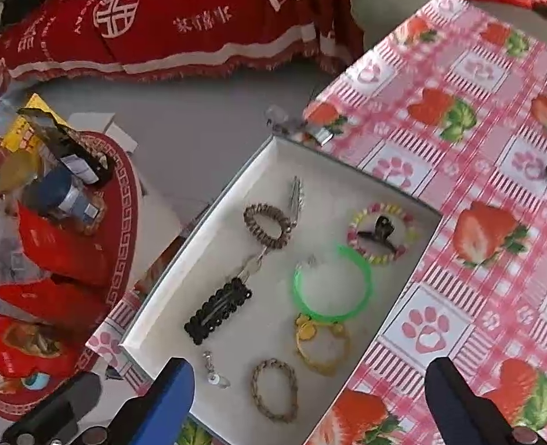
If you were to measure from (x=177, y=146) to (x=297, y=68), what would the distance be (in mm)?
516

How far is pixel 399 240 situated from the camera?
1.124 feet

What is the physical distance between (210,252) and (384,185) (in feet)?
0.657

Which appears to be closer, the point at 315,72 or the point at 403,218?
the point at 403,218

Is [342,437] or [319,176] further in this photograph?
[319,176]

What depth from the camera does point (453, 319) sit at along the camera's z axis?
0.993 ft

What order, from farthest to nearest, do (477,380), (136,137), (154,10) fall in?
(136,137) > (154,10) > (477,380)

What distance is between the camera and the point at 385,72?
461mm

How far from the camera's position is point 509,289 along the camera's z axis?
30.0 centimetres

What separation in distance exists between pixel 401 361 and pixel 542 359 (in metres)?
0.153

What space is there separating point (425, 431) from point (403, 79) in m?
0.436

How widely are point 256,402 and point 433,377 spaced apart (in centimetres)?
25.3

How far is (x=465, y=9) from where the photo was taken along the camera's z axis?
0.493 meters

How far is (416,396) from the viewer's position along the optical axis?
0.282 meters

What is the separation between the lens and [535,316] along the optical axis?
0.281 m

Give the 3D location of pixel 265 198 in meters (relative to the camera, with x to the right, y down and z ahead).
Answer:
(-0.009, -0.027, 0.404)

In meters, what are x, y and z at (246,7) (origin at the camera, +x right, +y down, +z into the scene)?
(-0.098, -0.666, 0.959)

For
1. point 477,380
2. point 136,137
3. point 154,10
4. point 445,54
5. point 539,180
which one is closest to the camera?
point 477,380

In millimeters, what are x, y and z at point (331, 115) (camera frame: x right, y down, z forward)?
(72, -140, 447)

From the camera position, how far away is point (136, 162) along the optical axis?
4.132 ft

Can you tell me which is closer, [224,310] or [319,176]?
[224,310]

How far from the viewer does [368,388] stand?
11.68 inches

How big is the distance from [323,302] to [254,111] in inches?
38.85
